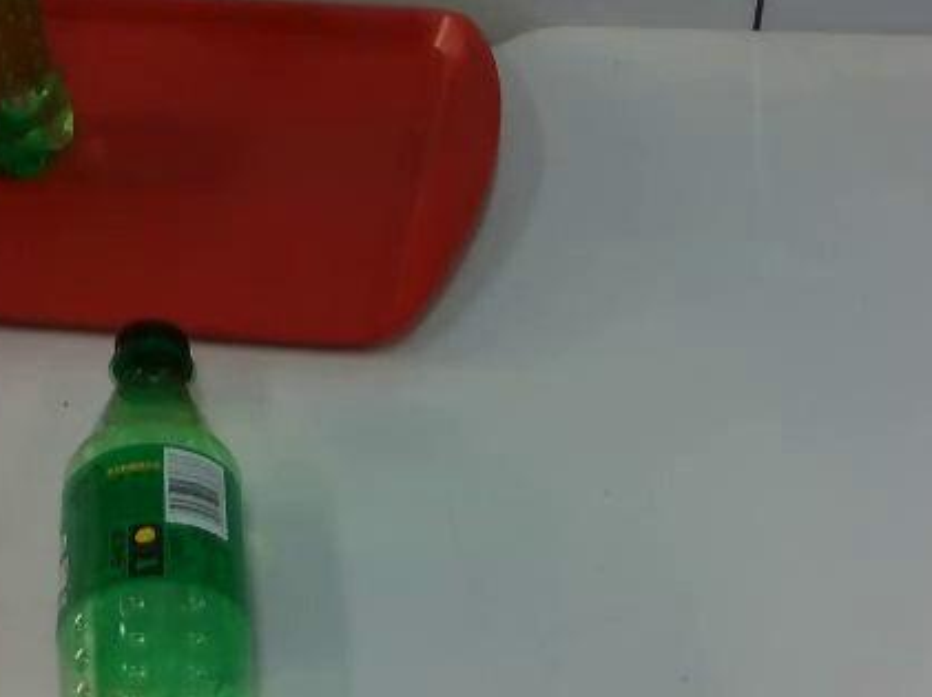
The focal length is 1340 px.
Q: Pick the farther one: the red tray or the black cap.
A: The red tray
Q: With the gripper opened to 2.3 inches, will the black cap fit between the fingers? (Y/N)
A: Y
